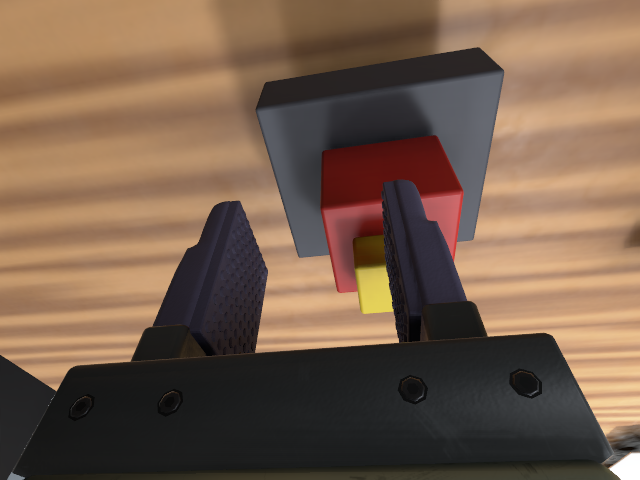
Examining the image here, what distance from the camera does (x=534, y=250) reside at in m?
0.350

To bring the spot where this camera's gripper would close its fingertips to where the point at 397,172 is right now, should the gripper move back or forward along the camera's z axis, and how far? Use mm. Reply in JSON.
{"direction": "forward", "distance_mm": 29}

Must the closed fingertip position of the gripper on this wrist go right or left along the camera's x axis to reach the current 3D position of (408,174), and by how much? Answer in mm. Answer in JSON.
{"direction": "right", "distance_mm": 40}

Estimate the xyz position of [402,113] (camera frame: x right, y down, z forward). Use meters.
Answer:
(0.041, -0.063, 0.177)

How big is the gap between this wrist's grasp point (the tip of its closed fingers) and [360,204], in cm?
2.8

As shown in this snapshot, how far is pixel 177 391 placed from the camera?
66mm

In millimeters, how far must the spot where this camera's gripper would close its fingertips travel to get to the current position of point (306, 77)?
110

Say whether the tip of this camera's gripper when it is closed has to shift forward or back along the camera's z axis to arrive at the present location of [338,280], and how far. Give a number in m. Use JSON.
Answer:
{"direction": "forward", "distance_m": 0.052}

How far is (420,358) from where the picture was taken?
63 mm

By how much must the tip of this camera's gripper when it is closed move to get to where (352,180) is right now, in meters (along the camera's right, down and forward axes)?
(0.015, -0.024, 0.030)

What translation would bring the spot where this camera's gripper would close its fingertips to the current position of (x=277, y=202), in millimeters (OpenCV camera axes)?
(-37, -30, 183)

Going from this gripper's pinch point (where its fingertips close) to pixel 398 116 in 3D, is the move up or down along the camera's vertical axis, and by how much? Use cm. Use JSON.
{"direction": "up", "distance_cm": 5.9}

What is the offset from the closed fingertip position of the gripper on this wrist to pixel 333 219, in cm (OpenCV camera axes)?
(0.6, -0.6, 2.4)

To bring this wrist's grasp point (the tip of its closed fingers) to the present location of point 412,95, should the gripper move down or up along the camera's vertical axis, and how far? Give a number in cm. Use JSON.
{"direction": "up", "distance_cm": 6.7}

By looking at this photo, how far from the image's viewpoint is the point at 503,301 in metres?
0.407

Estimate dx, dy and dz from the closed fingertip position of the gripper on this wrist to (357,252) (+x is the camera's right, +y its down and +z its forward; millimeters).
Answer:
(17, 8, 22)

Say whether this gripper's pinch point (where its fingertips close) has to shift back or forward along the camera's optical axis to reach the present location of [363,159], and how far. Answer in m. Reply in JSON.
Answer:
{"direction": "forward", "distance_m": 0.042}

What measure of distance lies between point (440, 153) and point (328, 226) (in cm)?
6.4

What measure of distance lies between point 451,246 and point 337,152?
0.239 ft

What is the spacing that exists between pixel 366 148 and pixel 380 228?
4.7 cm
